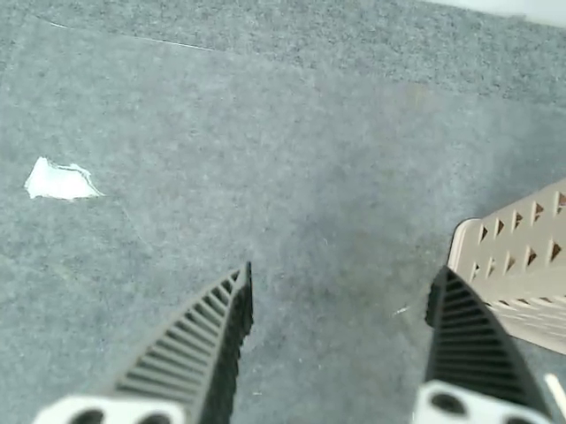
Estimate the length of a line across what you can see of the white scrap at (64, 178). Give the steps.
Real size ≈ 2.3 cm
Endpoints: (63, 198), (65, 165)
Size in pixels = √((65 - 63)² + (198 - 165)²) = 33 px
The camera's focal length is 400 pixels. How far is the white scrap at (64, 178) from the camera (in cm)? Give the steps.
Distance = focal length · real size / size in pixels = 400 · 2.3 / 33 = 27.9 cm
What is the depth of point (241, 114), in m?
0.300
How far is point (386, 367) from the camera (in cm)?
25.9
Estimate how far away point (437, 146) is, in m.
0.315
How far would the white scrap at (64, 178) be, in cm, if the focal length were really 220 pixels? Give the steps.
Distance = focal length · real size / size in pixels = 220 · 2.3 / 33 = 15.3 cm
